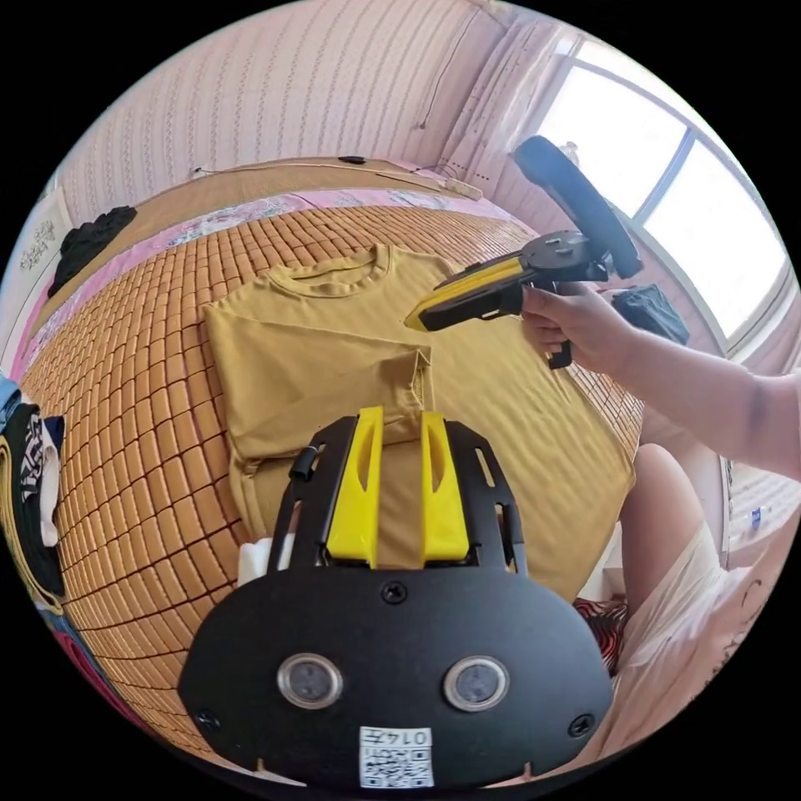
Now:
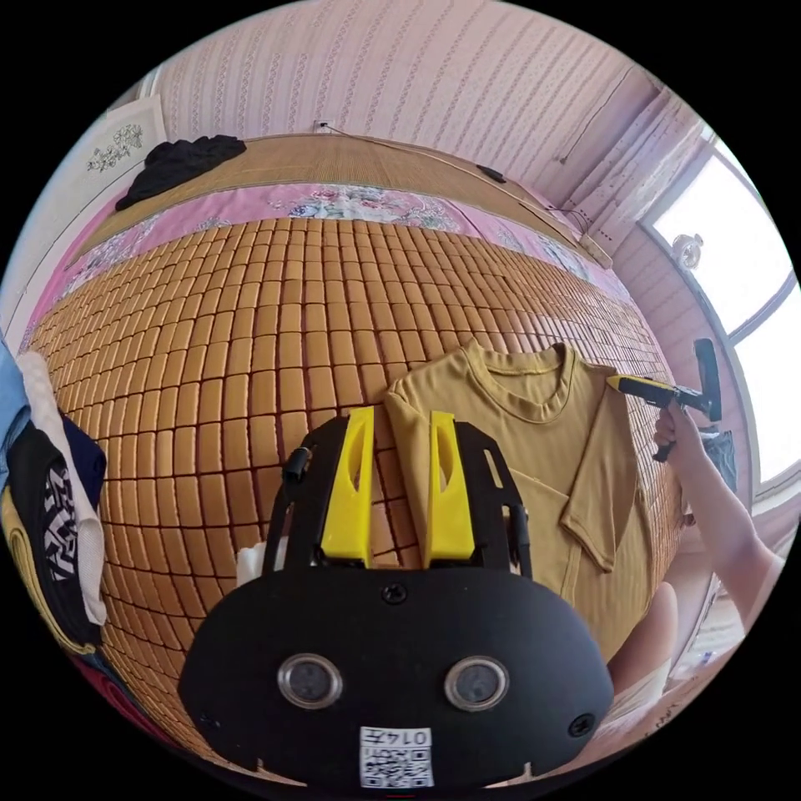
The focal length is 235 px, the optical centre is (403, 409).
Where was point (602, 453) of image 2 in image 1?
hidden
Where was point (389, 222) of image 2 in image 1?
[234, 226]
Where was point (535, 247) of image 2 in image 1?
[378, 199]
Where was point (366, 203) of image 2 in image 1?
[220, 219]
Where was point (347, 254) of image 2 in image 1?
[201, 259]
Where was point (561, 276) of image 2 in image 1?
[404, 212]
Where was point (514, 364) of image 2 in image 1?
[320, 270]
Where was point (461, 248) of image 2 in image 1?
[290, 220]
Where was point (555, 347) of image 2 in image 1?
[371, 250]
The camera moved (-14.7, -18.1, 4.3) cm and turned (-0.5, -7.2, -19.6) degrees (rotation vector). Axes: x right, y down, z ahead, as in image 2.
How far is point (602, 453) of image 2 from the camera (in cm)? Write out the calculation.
Same point in image 1: hidden, so can't triangulate
Depth ≈ 27.8 cm
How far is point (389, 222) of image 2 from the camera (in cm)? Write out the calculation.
Same point in image 1: (234, 226)
Lens distortion: too large to triangulate
Depth ≈ 33.3 cm
